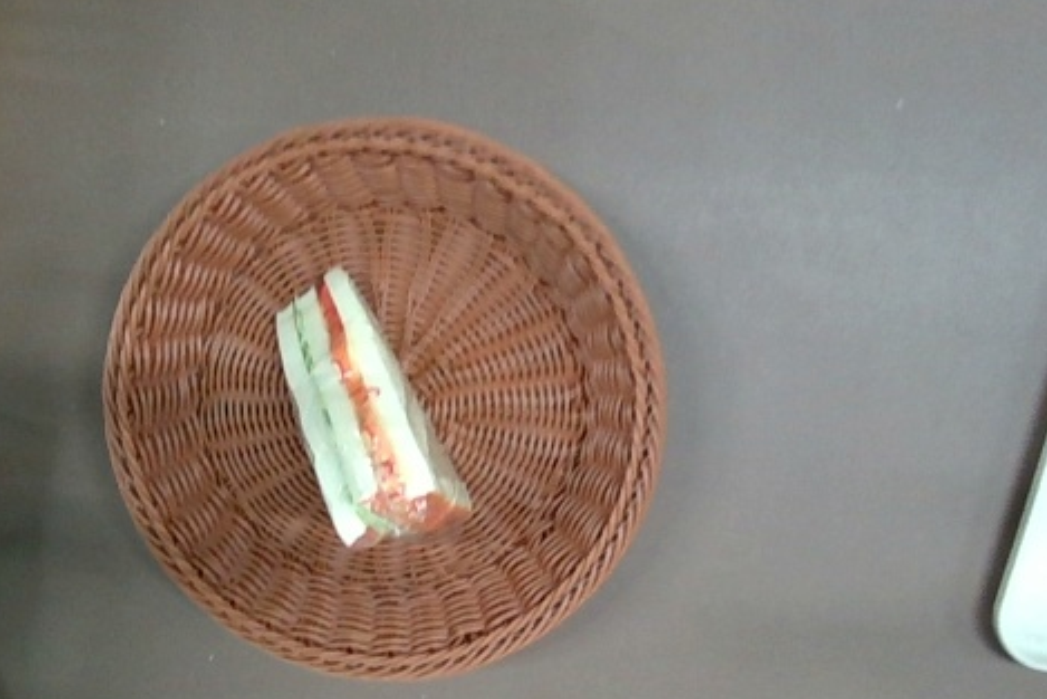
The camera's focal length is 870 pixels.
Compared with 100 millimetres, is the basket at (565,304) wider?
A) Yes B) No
A) Yes
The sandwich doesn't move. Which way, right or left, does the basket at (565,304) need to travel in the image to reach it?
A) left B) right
A) left
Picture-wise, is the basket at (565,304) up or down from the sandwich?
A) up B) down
A) up
